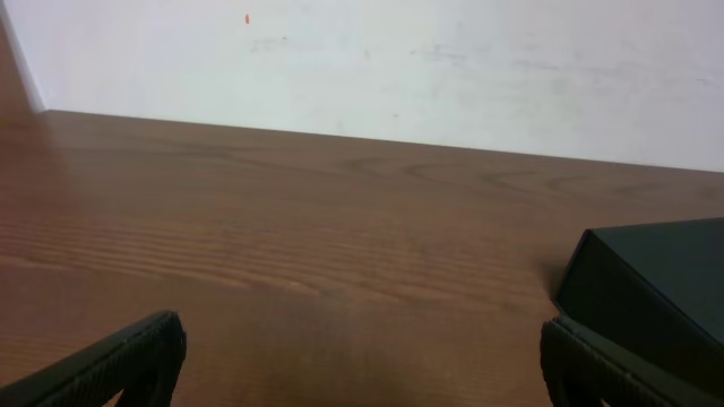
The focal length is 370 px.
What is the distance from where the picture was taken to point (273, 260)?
1.160ft

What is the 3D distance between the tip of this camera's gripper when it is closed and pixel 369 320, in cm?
21.5

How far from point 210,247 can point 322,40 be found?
0.35m

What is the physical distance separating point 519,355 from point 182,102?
23.66 inches

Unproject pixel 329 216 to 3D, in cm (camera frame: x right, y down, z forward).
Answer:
(-4.0, 1.4, 42.2)

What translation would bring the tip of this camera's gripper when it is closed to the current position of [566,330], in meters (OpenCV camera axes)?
(0.048, -0.004, -0.010)

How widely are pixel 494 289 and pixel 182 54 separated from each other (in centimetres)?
55.5

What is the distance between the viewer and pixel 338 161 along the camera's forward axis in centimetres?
54.1

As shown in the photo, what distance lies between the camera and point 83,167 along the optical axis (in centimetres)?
47.3

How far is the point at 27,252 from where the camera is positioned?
336 mm

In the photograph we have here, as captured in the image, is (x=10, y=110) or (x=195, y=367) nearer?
(x=195, y=367)

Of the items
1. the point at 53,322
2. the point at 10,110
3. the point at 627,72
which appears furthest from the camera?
the point at 10,110

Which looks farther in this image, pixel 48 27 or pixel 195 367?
pixel 48 27

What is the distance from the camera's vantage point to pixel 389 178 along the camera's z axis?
0.51 meters

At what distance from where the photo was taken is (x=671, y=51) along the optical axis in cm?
51.6

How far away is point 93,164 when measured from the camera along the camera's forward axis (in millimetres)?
481

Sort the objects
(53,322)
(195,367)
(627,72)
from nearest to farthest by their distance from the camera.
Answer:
(195,367)
(53,322)
(627,72)

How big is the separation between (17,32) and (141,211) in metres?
0.43

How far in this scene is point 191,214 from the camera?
40.6 centimetres

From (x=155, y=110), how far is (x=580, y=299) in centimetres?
65.9

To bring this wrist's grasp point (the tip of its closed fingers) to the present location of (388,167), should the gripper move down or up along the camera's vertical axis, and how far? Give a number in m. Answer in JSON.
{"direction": "up", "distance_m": 0.086}

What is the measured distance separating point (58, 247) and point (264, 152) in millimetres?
274

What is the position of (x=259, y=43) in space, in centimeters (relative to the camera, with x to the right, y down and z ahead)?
(-15.8, -24.0, 54.7)

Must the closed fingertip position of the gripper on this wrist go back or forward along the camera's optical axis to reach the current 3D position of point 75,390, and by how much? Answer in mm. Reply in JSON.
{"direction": "back", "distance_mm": 34}

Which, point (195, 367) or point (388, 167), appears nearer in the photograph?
point (195, 367)

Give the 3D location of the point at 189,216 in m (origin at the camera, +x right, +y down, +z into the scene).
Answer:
(-0.193, 0.013, 0.402)

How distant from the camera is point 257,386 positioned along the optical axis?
248 millimetres
